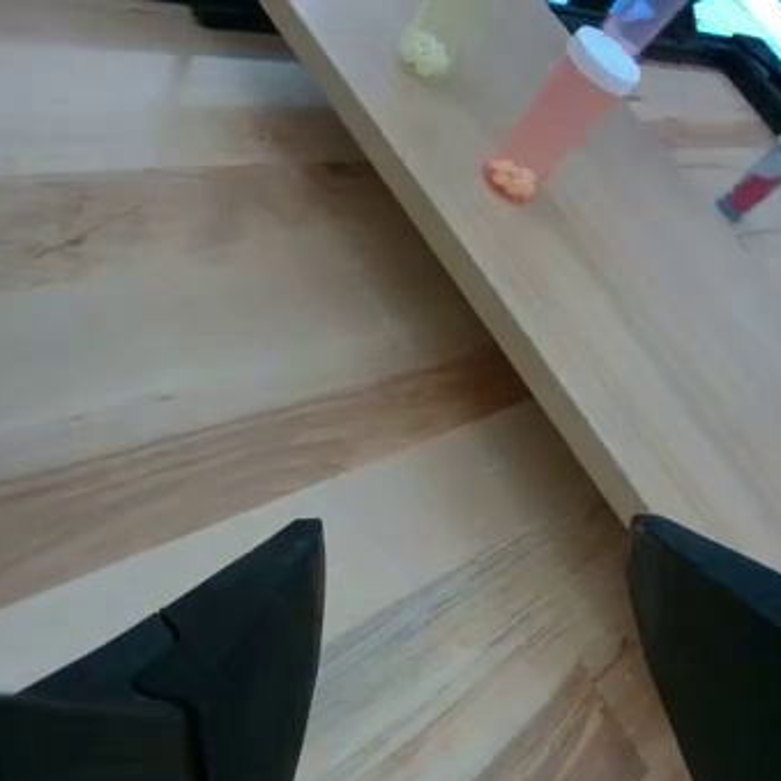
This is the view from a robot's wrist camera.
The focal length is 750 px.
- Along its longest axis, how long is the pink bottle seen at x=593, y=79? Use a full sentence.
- Along its longest axis, the pink bottle seen at x=593, y=79 measures 65 mm.
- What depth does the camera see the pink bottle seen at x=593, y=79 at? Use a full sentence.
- Along the camera's viewing axis, the pink bottle seen at x=593, y=79 is 251 mm out.
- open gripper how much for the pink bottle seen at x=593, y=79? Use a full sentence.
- Measured across, the pink bottle seen at x=593, y=79 comes to 24 mm.
